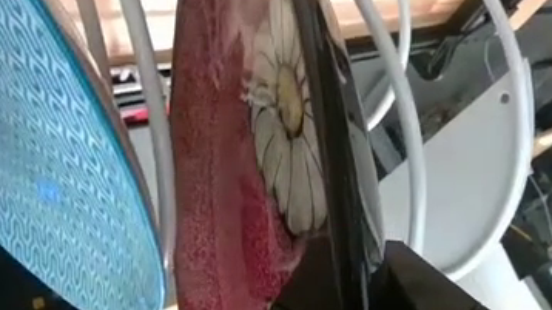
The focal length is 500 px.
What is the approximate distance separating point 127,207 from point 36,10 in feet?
0.180

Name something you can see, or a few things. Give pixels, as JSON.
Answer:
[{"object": "light blue dish", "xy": [6, 104]}]

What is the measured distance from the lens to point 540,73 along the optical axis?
12.557ft

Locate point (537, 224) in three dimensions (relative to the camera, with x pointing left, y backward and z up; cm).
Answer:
(-212.9, -387.8, -56.3)

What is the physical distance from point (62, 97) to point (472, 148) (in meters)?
0.158

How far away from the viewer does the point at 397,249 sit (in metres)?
0.097

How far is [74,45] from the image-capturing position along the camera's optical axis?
11.5 cm

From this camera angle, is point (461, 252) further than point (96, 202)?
Yes

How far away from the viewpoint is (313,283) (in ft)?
0.262

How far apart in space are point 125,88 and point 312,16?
1.047 ft

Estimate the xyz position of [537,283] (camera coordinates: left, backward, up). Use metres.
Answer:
(-2.226, -4.031, -1.089)

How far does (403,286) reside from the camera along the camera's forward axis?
79 mm

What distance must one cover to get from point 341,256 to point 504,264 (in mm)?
4206

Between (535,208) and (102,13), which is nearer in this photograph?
(102,13)

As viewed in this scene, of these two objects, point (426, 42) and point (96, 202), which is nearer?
point (96, 202)

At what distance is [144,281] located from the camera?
161mm

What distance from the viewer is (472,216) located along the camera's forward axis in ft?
0.703

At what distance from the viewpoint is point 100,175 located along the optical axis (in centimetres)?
14.0
